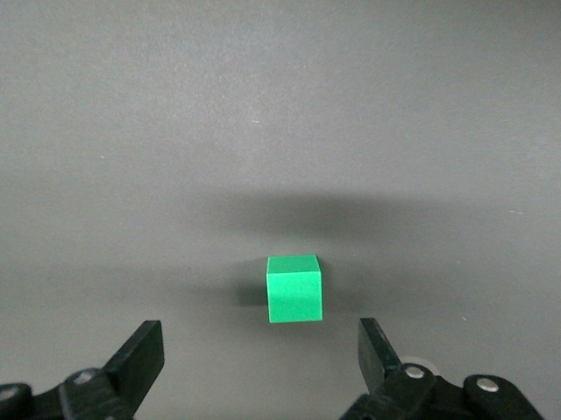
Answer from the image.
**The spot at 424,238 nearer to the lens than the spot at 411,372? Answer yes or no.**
no

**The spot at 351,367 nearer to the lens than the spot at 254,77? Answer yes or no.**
no

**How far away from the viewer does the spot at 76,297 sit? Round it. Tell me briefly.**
Somewhere near 10 inches.

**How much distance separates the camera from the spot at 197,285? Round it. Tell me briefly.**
That's 10 inches.

